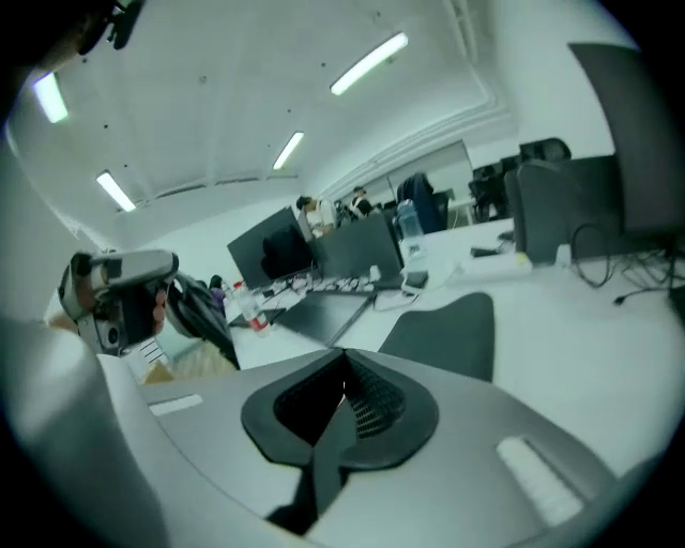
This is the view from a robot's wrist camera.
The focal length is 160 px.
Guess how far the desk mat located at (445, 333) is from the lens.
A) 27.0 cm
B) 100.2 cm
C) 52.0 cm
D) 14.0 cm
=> A
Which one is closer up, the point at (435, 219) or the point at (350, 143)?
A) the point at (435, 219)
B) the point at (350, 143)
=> A
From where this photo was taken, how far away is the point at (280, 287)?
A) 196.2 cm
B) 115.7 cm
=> B
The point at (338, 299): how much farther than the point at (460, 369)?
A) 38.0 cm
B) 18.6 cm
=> A
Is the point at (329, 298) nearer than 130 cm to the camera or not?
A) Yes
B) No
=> A
